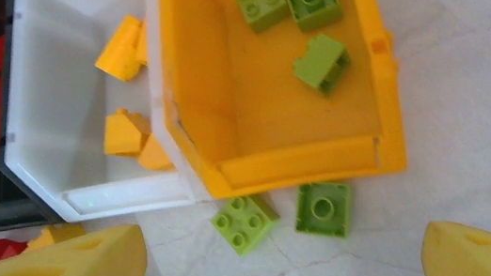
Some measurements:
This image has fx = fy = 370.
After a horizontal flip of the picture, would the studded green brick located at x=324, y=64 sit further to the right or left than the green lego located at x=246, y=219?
left
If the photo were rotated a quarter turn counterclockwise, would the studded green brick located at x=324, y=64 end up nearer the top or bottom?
top
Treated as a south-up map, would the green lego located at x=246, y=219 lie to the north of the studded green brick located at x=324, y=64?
yes
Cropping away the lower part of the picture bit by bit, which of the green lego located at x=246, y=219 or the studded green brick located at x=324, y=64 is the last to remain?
the studded green brick
